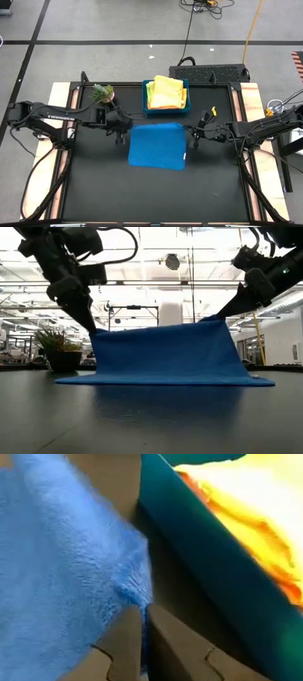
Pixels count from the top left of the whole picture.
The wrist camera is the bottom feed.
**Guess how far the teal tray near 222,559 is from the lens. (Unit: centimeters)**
Estimated at 24.9 cm.

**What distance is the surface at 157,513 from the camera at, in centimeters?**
That's 31.1 cm.

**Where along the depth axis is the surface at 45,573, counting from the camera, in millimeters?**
Maybe 252 mm.

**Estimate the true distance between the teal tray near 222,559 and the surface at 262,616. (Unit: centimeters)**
My estimate is 4.7 cm.

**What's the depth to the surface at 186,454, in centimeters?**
Approximately 34.1 cm.

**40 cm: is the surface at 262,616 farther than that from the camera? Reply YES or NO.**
NO

